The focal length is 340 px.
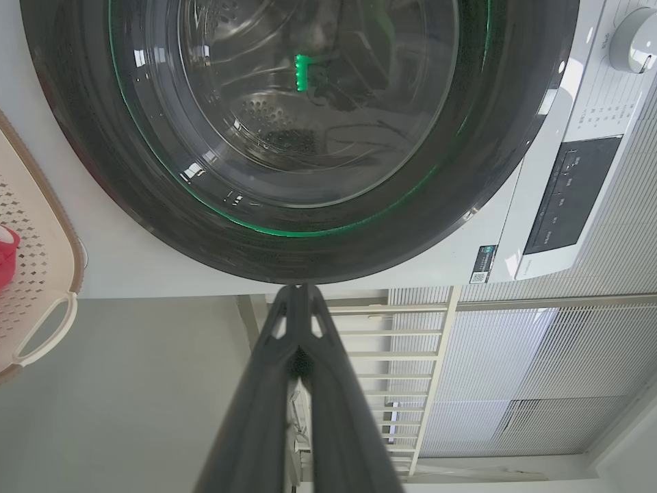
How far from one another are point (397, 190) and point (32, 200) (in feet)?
1.391

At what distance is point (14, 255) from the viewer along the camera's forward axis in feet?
1.121

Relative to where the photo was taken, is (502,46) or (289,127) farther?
(289,127)

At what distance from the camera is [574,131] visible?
1.177ft

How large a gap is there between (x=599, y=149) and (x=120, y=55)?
1.629 feet

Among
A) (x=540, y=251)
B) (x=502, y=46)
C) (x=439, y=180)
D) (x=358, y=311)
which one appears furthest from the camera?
(x=358, y=311)

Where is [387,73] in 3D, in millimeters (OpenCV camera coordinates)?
(60, -177, 341)

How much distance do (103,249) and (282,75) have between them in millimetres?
323

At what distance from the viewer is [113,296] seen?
1.538 feet

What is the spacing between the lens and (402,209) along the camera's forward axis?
0.365 metres

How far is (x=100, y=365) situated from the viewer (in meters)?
0.604

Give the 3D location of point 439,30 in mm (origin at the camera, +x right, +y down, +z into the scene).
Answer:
(103, -199, 306)

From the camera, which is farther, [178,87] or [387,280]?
[387,280]

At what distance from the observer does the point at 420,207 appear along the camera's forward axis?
14.26 inches

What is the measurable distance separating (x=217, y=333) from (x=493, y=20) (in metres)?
1.235

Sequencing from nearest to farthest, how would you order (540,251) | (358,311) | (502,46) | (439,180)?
(502,46), (439,180), (540,251), (358,311)

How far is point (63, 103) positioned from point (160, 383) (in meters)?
0.756

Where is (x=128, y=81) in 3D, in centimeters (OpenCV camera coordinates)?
(-18.4, -15.2, 28.2)

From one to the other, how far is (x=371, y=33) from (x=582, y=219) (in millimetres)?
346

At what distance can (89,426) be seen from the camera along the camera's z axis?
1.860ft

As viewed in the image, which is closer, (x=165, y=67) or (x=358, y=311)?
(x=165, y=67)

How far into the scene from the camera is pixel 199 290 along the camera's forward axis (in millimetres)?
466

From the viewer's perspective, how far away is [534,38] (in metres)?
0.264
